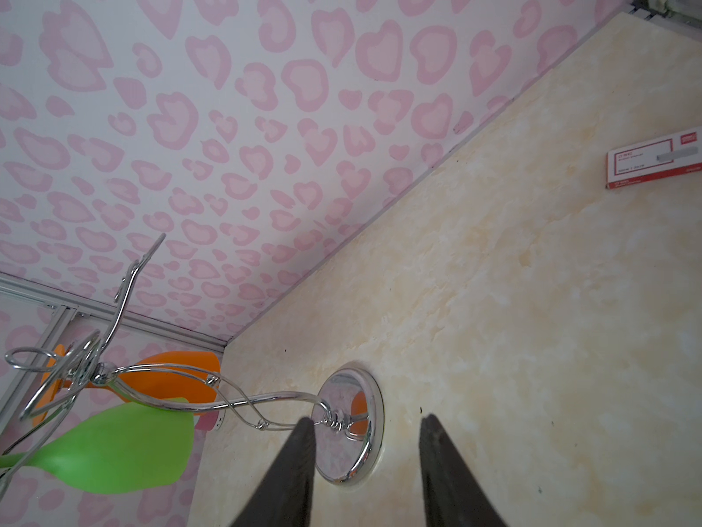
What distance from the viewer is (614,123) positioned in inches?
12.73

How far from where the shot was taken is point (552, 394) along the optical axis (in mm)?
269

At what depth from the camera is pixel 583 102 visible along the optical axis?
363mm

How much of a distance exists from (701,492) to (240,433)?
0.71 metres

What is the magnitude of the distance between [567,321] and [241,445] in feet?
2.15

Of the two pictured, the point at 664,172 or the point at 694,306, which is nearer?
the point at 694,306

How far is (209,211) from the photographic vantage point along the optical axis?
62.6 cm

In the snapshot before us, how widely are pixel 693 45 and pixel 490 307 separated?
332 mm

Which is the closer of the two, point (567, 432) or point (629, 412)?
point (629, 412)

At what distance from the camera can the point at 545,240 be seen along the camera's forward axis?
1.086 feet

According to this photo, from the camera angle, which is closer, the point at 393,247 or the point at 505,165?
the point at 505,165

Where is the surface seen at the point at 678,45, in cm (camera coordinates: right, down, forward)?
(35.8, -22.3, 30.6)

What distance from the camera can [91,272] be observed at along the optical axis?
2.428ft

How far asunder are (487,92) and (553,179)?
0.20 m

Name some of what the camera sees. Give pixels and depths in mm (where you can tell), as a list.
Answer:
- red-and-white box (657,157): 270 mm
- wine glass rack (345,388)

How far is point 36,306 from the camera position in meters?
0.75

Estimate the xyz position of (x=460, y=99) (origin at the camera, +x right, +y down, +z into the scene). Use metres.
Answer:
(0.182, -0.254, 0.480)

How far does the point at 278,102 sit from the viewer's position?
1.575 ft
